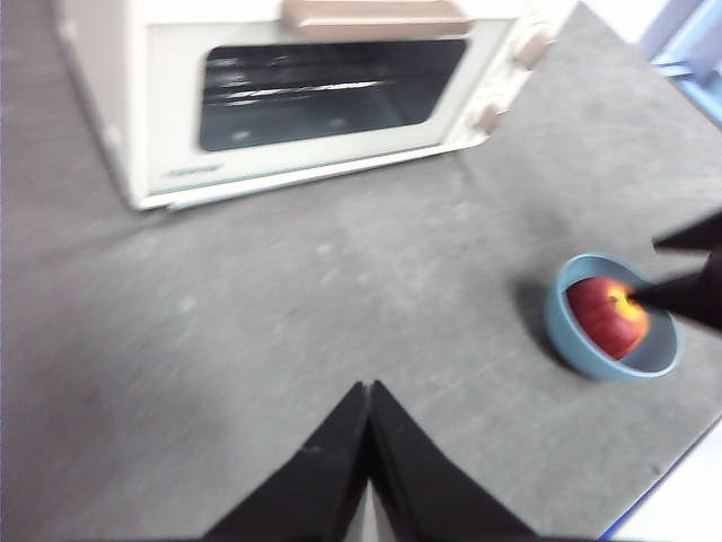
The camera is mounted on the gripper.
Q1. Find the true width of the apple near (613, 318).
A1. approximately 4.8 cm

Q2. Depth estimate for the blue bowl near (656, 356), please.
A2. approximately 44.8 cm

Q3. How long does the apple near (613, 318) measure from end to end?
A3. approximately 6.8 cm

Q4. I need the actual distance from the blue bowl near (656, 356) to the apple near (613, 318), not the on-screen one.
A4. approximately 6.3 cm

